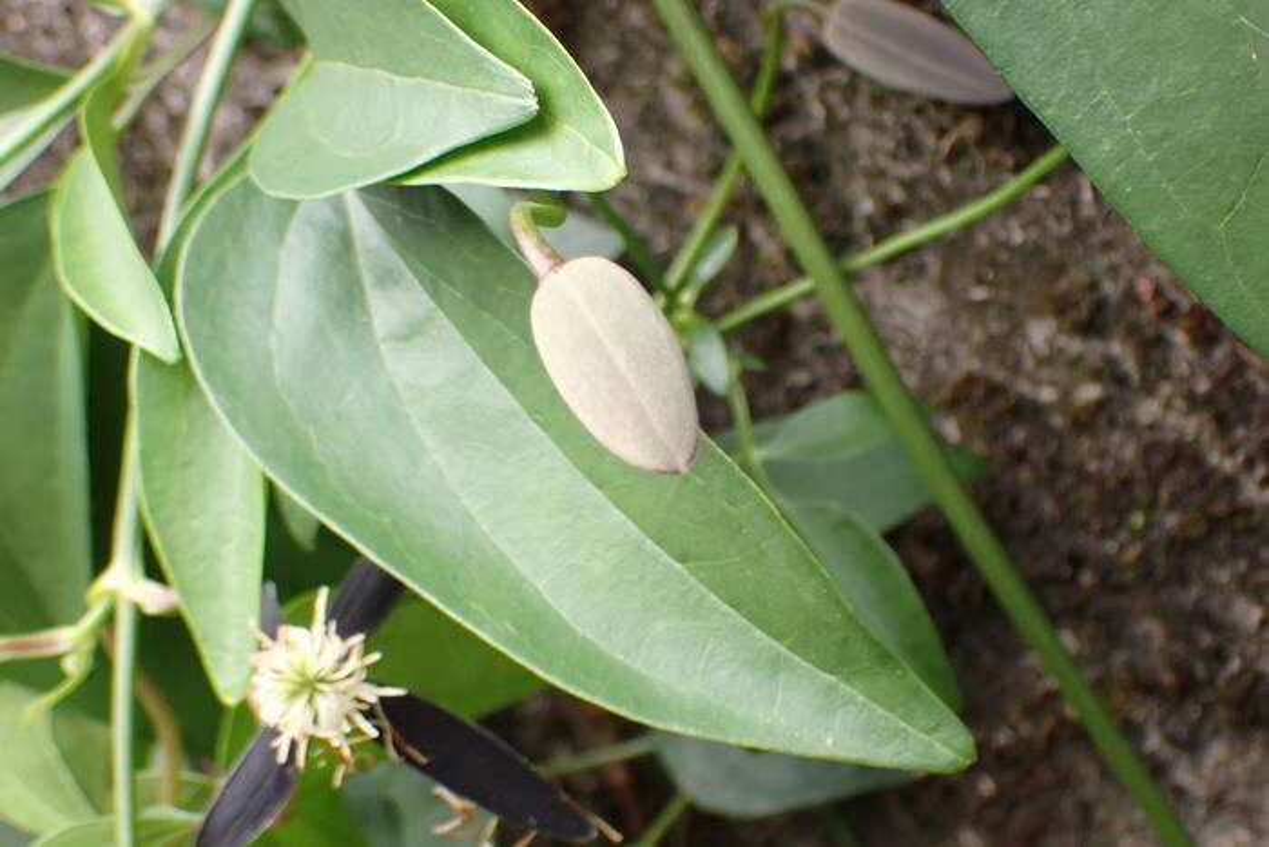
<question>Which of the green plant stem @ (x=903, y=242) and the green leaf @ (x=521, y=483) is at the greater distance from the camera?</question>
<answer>the green plant stem</answer>
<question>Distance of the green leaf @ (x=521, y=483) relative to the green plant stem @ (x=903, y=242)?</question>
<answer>59mm</answer>
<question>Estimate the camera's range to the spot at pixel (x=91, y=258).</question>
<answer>173mm</answer>
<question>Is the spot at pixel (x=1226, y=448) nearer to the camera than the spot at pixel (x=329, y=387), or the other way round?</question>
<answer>the spot at pixel (x=329, y=387)</answer>
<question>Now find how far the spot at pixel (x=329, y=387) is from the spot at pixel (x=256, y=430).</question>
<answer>7mm</answer>
